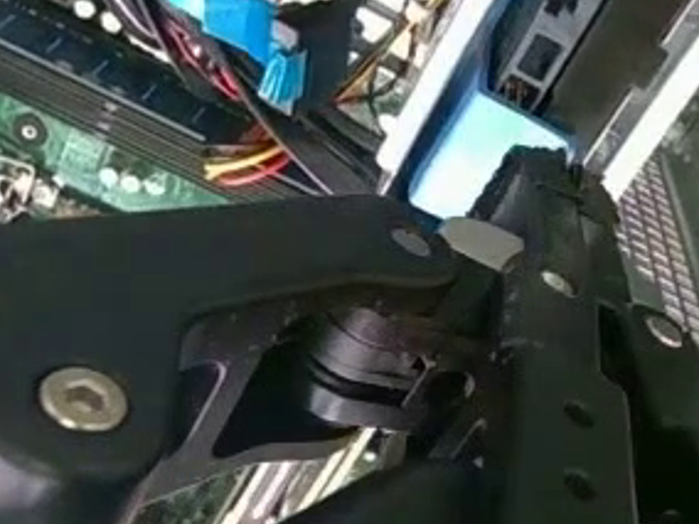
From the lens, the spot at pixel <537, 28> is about 17.0 centimetres away.
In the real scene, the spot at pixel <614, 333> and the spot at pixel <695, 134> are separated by 22.1 centimetres, point to point.
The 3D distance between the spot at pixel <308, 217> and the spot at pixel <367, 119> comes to 16.7 centimetres.
